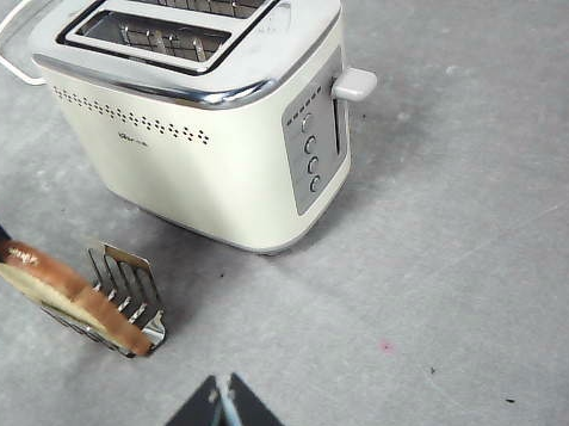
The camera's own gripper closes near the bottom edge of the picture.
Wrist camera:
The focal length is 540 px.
Operator: How far to the left or right of where the gripper is pointing is the toaster located at <204, 106>, in cm?
Robot: left: 1.3
Operator: From the fingertips, how far forward (along the gripper axis) is the toaster located at <204, 106>, in cm? Leave out the unit.
Robot: 27.0
Operator: For the gripper to line up with the toaster located at <204, 106>, what vertical move in the gripper's frame is needed, in cm?
Robot: up: 5.3
